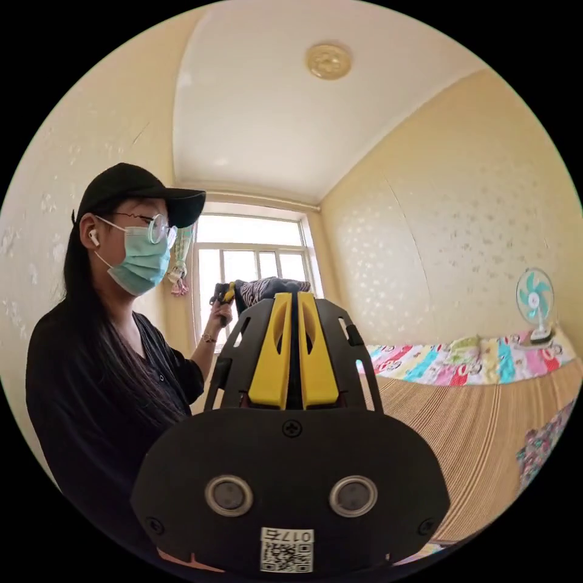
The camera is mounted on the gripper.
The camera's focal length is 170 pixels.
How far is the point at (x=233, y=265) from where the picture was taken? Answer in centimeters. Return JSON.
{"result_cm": 265.4}

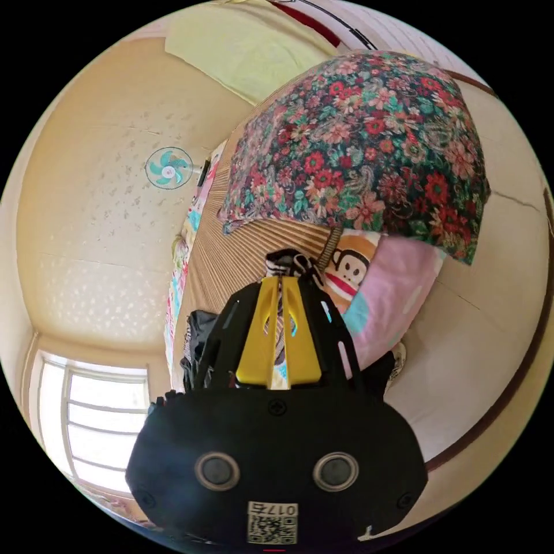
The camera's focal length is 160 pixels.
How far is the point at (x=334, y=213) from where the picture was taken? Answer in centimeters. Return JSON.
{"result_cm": 23.0}

